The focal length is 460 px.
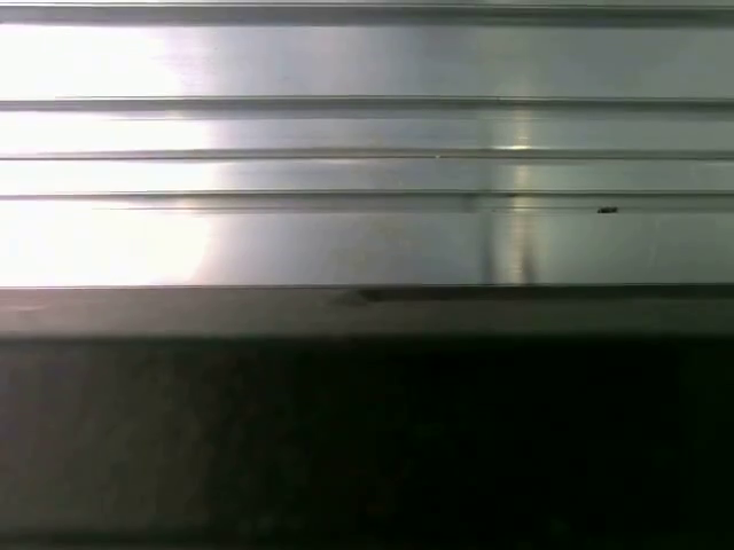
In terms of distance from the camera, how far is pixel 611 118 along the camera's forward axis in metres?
0.20

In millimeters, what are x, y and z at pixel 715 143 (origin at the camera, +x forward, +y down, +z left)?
(204, -62, -159)

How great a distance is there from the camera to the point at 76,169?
0.20m

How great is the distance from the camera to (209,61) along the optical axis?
0.634 feet

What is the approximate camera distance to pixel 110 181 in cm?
19.9

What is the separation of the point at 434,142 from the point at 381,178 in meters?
0.03

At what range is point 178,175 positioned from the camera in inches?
7.85

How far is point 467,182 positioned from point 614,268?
0.08m

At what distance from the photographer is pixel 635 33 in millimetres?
197

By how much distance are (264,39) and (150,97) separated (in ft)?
0.18

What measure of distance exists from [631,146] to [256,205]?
0.17 m

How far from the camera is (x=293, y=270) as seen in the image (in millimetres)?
208

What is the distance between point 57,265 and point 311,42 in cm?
15.0

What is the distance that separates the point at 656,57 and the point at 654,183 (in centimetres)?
5.5

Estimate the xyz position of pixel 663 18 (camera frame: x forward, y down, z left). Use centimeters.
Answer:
(19.6, -11.4, -13.0)

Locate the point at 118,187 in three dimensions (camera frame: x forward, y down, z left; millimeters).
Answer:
(199, -41, 108)

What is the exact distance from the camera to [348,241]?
20.8cm

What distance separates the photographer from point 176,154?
7.78 inches
